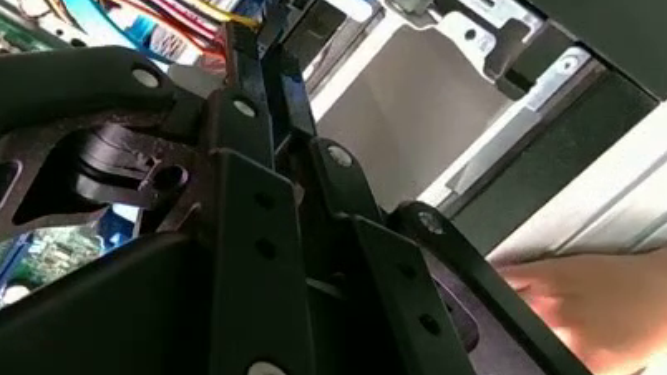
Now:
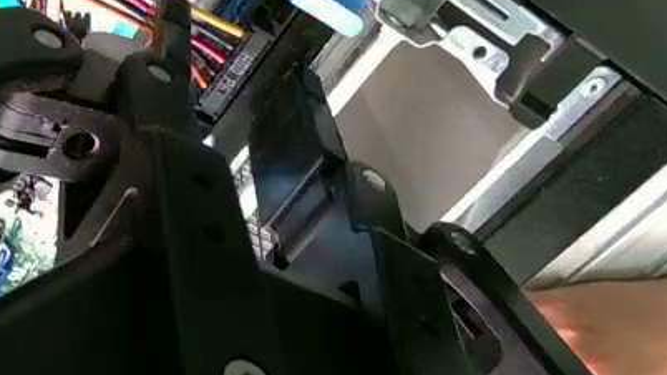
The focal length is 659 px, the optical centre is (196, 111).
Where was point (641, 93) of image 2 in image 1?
[607, 70]
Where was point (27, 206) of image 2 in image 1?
hidden
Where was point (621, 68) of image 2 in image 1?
[590, 48]
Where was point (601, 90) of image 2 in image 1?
[573, 67]
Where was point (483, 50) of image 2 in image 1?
[473, 33]
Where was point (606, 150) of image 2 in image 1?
[577, 118]
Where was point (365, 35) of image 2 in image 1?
[372, 20]
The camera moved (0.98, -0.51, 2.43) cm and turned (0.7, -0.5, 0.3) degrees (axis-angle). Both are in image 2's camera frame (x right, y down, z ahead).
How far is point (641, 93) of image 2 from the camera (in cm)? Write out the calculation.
In image 1: (607, 70)
Lens distortion: small
With the camera's turn undone = (607, 70) rotated by (-0.7, 0.5, -0.3) degrees = (615, 76)
Shift in x = 615 - 641 = -26 px
Pixels from centre = 615 - 196 = 419 px
Depth = (focal length × move right - pixels from centre × move ahead) / shift = (659 × 0.98 - 419 × 2.43) / (-26) = (645.82 - 1018.17) / (-26) = -372.35 / (-26) = 14.3 cm
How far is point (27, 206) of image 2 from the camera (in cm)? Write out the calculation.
In image 1: hidden, so can't triangulate
Depth by eye ≈ 34.5 cm
